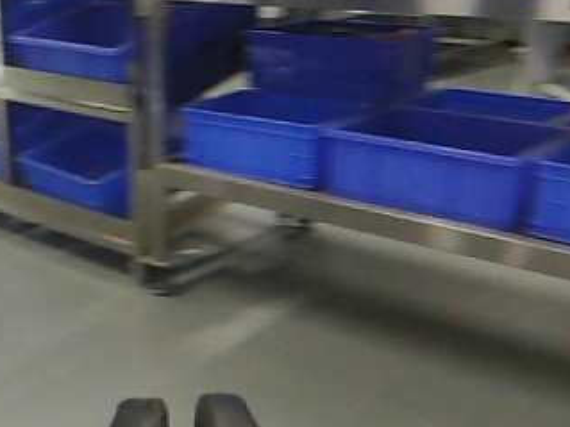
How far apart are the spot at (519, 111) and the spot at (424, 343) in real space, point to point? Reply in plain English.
From the spot at (519, 111) to the spot at (424, 343) it is 0.66 meters.

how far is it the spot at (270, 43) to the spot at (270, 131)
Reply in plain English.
The Euclidean distance from the spot at (270, 43) to the spot at (270, 131) measures 0.46 meters.

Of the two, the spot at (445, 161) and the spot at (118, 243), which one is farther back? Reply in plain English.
Given the spot at (445, 161) and the spot at (118, 243), the farther one from the lens is the spot at (118, 243).

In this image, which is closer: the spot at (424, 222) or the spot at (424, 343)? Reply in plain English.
In the depth comparison of the spot at (424, 222) and the spot at (424, 343), the closer one is the spot at (424, 222).

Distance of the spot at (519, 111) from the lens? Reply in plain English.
Seen from the camera, the spot at (519, 111) lies at a depth of 2.43 meters.

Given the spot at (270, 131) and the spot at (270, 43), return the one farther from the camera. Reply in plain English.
From the camera's viewpoint, the farther of the spot at (270, 131) and the spot at (270, 43) is the spot at (270, 43).

